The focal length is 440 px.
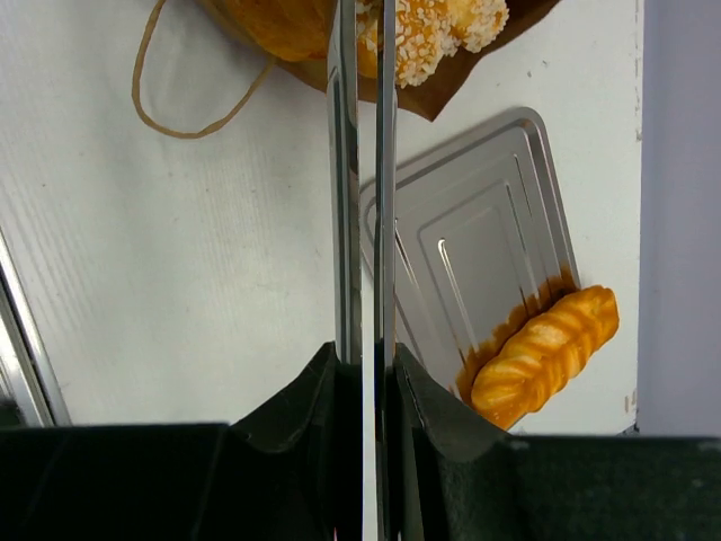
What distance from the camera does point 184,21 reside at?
0.312 metres

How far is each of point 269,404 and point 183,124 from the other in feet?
0.952

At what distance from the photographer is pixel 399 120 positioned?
0.408m

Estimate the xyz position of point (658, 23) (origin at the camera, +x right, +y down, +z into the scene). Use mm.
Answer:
(362, -318, 548)

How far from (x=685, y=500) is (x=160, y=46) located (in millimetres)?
370

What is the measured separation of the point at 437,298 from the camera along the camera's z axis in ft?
1.523

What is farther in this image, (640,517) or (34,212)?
(34,212)

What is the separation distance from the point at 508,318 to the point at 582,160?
0.214 meters

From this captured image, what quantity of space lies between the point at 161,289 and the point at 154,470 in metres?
0.336

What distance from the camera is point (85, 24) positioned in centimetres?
28.6

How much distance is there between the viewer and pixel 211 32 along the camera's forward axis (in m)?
0.321

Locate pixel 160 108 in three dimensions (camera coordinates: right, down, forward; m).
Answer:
(-0.149, -0.121, 0.314)

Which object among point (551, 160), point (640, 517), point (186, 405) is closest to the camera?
point (640, 517)

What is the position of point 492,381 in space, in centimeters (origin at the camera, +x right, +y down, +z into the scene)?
(13.6, 11.5, 48.9)

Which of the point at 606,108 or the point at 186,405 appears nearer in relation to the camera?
the point at 186,405

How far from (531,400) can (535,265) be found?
0.157 m

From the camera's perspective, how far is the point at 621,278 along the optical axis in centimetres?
61.7

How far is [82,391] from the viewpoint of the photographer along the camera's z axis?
0.321 meters

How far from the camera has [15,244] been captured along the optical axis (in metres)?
0.287

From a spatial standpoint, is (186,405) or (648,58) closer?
(186,405)

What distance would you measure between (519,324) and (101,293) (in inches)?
17.04

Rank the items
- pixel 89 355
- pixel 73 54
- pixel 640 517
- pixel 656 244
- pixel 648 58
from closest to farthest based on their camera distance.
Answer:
pixel 640 517 → pixel 73 54 → pixel 89 355 → pixel 648 58 → pixel 656 244

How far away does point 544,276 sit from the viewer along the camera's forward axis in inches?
21.19
